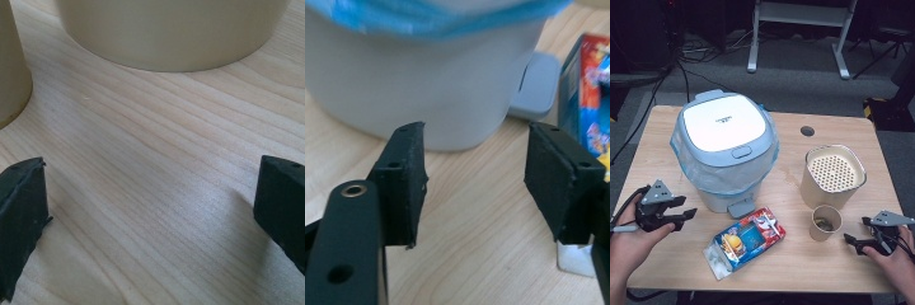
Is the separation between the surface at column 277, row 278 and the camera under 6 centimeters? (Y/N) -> N
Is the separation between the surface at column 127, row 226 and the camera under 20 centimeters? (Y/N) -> Y
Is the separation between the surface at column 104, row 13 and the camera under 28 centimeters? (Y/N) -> Y
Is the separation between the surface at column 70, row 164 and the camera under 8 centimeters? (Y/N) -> N
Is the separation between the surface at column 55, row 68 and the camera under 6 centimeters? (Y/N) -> N
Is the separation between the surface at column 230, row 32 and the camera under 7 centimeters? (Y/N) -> N
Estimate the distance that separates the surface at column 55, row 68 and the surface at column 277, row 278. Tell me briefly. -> Around 13.0 centimeters, point to point.
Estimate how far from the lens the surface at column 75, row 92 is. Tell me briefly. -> About 12.8 centimeters from the camera.
